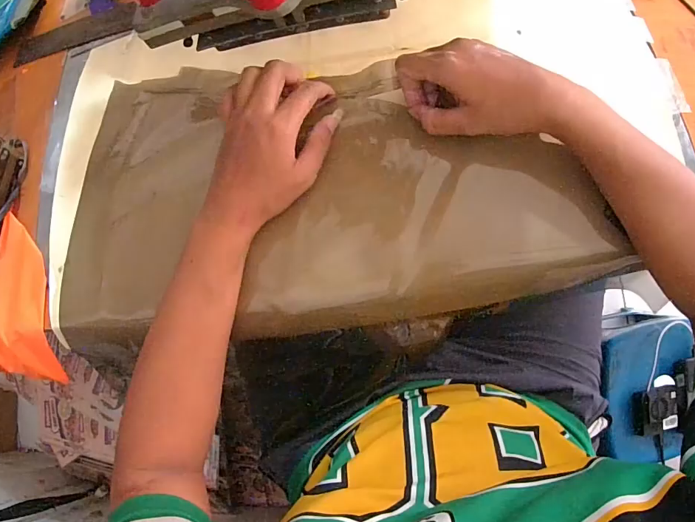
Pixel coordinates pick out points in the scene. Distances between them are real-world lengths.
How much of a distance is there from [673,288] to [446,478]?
24.4 centimetres

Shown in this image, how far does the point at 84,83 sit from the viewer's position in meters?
0.48

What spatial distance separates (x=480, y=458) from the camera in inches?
12.99

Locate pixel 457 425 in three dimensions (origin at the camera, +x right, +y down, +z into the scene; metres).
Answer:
(0.094, 0.143, 0.369)

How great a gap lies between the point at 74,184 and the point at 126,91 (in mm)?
125

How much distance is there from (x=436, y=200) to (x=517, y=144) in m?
0.09

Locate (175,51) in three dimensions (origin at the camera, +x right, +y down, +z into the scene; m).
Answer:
(-0.205, -0.245, 0.469)

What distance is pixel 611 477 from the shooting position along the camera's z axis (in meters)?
0.24

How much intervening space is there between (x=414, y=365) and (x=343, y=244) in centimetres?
17.5

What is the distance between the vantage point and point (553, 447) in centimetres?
35.1

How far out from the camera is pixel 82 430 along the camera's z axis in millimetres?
985

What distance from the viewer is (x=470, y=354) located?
48.9 cm

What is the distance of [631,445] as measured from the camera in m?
0.58

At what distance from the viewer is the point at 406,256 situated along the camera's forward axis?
15.23 inches

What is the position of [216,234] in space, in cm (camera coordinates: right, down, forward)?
(-10.7, -2.1, 36.0)

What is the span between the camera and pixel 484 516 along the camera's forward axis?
0.25 metres

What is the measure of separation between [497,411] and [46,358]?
51.1 centimetres
